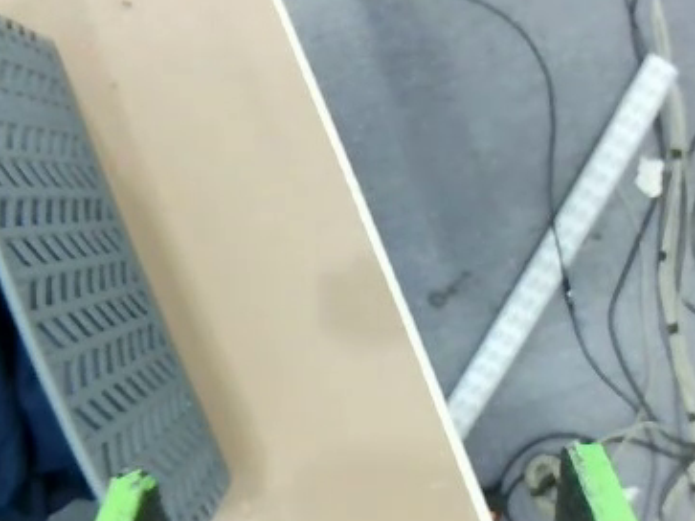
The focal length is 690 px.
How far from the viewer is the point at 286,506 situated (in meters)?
0.354

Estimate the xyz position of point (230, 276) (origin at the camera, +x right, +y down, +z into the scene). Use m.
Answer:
(-0.058, 0.008, 0.347)

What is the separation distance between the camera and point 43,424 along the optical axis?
0.940 ft

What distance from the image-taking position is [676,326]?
1.181 m

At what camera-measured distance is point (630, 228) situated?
118.0cm

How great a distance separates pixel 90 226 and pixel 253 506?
0.555ft

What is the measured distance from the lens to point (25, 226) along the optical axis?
0.252 m

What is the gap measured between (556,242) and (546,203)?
0.070m

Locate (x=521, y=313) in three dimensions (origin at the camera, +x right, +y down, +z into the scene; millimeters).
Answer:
(310, 91, 1218)

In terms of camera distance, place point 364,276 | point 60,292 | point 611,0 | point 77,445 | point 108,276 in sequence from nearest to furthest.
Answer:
1. point 77,445
2. point 60,292
3. point 108,276
4. point 364,276
5. point 611,0

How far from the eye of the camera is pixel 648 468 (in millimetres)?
1209

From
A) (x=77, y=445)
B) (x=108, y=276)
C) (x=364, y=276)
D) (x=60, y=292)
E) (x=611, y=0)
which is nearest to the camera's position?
(x=77, y=445)

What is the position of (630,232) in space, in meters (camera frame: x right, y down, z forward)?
(0.504, -0.056, 1.180)

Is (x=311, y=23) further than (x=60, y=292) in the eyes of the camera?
Yes

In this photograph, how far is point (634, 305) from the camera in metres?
1.190

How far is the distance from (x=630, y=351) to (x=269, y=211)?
1.037 meters

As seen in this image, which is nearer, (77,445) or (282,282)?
(77,445)

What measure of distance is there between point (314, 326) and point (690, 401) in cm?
109.4

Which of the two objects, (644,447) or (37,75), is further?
(644,447)

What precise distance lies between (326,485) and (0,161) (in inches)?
8.81

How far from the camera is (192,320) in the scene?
351mm

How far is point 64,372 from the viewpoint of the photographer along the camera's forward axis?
0.238 metres

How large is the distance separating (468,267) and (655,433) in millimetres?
482
